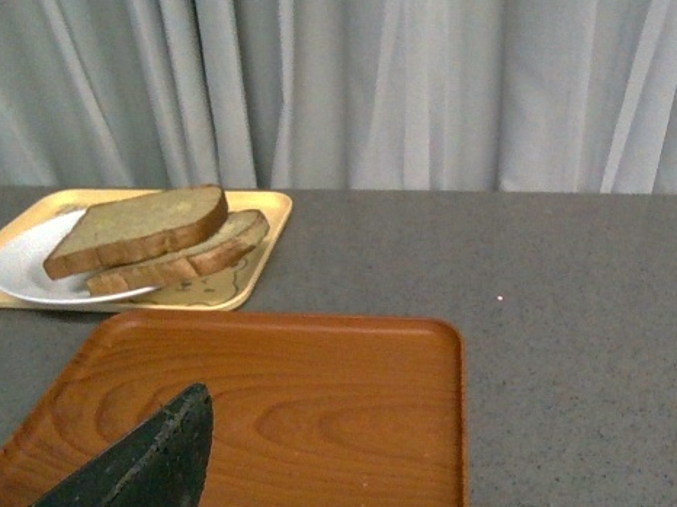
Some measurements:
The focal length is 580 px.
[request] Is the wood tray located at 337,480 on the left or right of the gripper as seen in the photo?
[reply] left
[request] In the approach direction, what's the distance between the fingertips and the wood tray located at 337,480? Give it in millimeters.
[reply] 177 millimeters
